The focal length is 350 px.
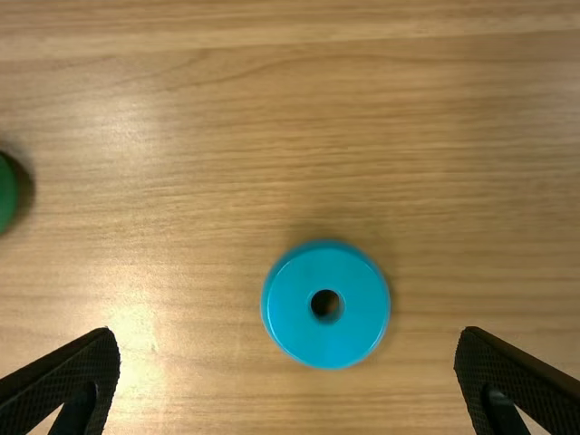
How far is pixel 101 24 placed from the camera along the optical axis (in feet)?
0.649

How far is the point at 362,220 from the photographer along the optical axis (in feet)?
0.618

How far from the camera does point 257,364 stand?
186 millimetres

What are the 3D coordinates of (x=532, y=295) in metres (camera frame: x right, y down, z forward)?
(0.132, 0.041, 0.184)

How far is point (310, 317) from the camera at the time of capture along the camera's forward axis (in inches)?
6.56

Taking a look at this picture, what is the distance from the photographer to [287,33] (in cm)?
19.5

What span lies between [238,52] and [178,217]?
0.322 ft

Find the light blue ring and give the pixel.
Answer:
[359,317]

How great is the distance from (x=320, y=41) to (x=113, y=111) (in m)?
0.122

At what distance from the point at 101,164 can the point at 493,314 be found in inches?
8.93

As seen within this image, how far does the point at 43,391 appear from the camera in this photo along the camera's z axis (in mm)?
68

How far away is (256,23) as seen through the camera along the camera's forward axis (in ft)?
0.641

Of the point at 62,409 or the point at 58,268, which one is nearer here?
the point at 62,409

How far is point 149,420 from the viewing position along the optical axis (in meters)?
0.186

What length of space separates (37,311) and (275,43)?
0.650ft

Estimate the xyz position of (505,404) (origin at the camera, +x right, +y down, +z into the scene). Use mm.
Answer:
(50, 42, 78)

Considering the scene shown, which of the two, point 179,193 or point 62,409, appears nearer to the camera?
point 62,409
